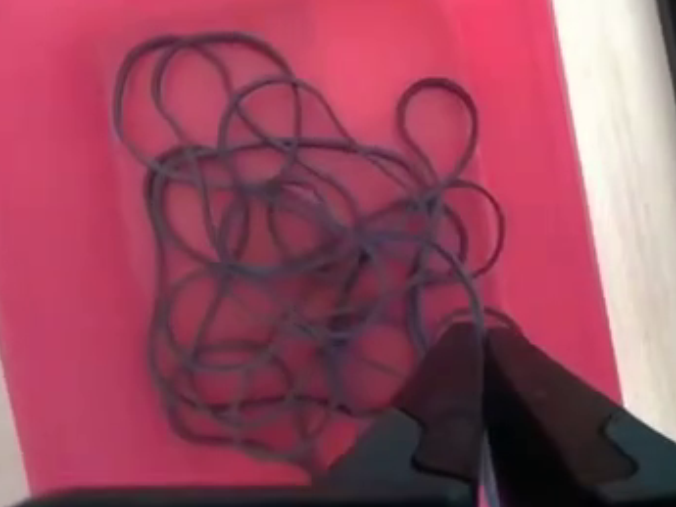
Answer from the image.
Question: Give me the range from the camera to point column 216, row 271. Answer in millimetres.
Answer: 201 millimeters

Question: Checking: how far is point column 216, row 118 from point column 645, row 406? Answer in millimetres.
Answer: 167 millimeters

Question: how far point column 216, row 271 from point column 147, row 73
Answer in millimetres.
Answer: 63 millimeters

